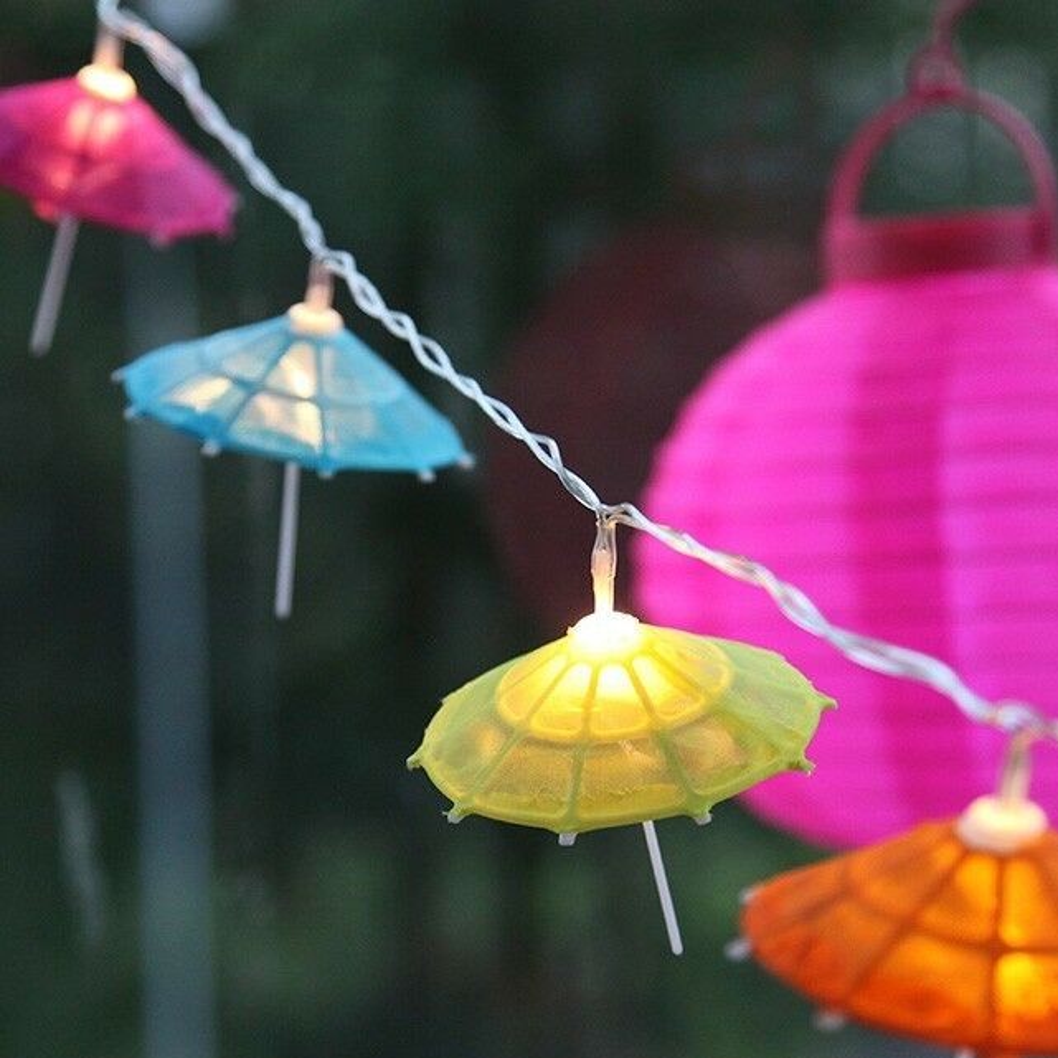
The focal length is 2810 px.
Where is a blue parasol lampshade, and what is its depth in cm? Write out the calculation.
Position in the image: (294, 405)
Opposite edges: (122, 368), (469, 454)
Size in pixels = √((469 − 122)² + (454 − 368)²) = 357 px
True size ≈ 9.1 cm
Distance = focal length × true size ÷ size in pixels = 2810 × 9.1 ÷ 357 = 71.6 cm
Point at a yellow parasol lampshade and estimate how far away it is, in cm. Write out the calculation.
Position in the image: (619, 730)
Opposite edges: (408, 760), (831, 700)
Size in pixels = √((831 − 408)² + (760 − 700)²) = 427 px
True size ≈ 9.0 cm
Distance = focal length × true size ÷ size in pixels = 2810 × 9.0 ÷ 427 = 59.2 cm
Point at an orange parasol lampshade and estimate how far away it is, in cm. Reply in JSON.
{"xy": [987, 944], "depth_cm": 63.1}
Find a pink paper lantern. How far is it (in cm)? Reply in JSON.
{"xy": [979, 509], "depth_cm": 84.6}
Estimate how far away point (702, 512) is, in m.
0.901
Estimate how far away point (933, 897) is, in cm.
63.8
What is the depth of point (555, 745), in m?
0.590
